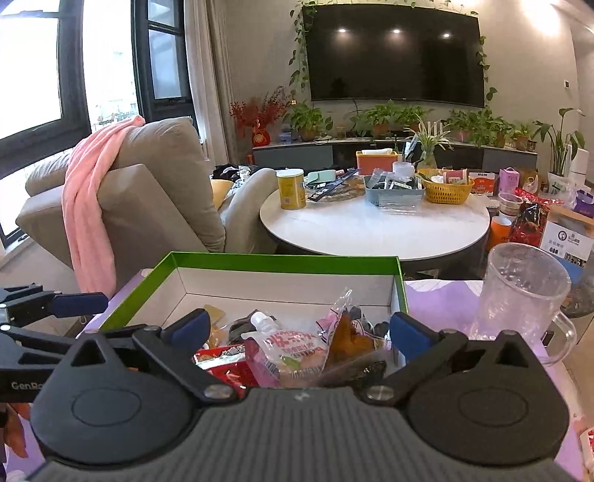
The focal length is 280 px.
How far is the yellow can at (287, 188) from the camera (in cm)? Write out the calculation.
Physical size ≈ 8.1 cm
Edge pixels: (278, 190), (304, 187)
Size in the image = √((304 - 278)² + (190 - 187)²) = 26 px
Distance = focal length · physical size / size in the image = 280 · 8.1 / 26 = 87.2 cm
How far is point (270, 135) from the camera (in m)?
2.305
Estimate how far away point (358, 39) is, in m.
1.784
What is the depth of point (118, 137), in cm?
45.0
